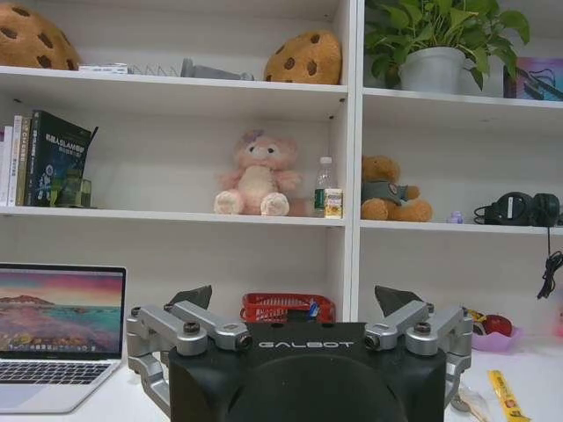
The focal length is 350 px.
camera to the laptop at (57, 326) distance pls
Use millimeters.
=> 745 millimeters
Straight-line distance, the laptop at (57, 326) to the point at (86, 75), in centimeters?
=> 60.3 centimeters
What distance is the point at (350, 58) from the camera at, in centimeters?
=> 89.3 centimeters
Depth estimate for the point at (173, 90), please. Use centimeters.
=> 90.0 centimeters
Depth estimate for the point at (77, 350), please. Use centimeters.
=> 74.6 centimeters
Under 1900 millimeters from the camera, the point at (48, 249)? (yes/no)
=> yes
